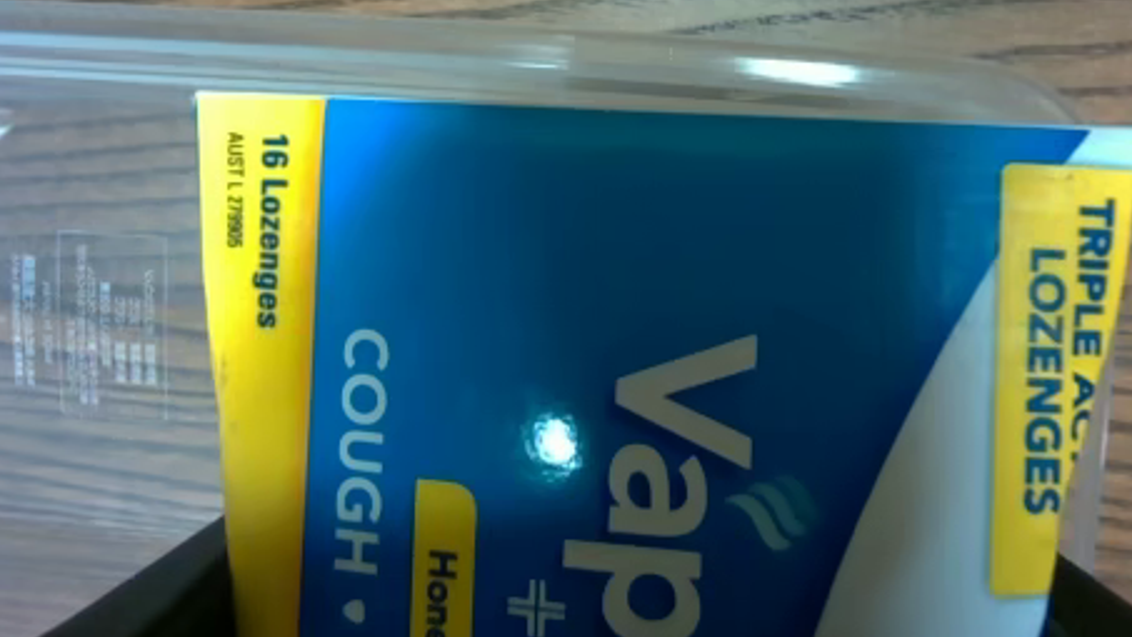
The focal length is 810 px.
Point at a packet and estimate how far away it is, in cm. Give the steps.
Pixel: (655, 363)
Edges: (219, 385), (1093, 413)
Apparent span = sqrt((1093 - 219)^2 + (413 - 385)^2) = 874 px
Physical span ≈ 7.2 cm
Distance = focal length * physical span / apparent span = 810 * 7.2 / 874 = 6.7 cm
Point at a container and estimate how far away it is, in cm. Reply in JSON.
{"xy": [11, 488], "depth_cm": 21.8}
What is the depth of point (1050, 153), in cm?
6.2
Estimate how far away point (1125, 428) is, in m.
0.190
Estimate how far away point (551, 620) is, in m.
0.066
